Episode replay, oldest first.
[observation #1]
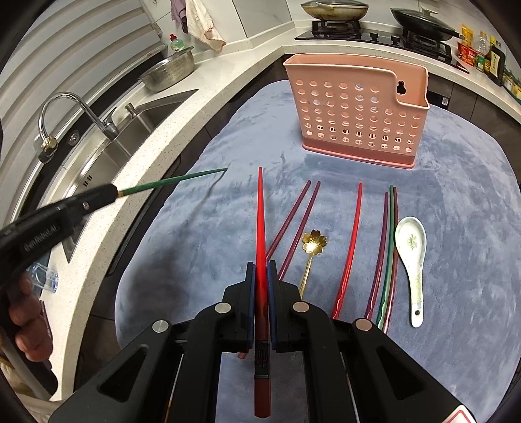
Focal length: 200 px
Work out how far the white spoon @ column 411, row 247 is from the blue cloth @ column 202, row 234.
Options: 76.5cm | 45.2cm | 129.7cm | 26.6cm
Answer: 26.6cm
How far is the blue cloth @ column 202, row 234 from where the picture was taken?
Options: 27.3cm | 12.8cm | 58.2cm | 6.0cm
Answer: 27.3cm
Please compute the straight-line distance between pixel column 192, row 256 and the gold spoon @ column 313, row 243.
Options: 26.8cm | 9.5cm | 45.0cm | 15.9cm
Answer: 15.9cm
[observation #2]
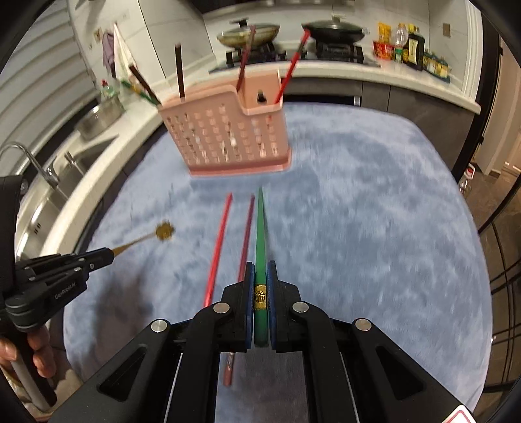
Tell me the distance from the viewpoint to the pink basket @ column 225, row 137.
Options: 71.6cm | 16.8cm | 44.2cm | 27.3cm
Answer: 27.3cm
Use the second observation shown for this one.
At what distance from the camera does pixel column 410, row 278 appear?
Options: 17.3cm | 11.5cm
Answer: 17.3cm
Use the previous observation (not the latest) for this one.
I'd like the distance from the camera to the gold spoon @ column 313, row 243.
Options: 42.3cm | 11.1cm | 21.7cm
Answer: 21.7cm
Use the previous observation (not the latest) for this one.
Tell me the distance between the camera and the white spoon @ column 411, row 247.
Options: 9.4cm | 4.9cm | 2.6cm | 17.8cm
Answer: 17.8cm
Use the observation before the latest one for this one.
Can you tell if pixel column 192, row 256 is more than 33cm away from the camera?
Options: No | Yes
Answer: No
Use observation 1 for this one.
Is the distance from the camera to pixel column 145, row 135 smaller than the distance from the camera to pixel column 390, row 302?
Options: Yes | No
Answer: No
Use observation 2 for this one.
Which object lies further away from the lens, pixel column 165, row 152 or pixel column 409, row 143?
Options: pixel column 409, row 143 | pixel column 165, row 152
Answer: pixel column 165, row 152
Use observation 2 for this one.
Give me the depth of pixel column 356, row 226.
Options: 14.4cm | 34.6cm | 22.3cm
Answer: 22.3cm
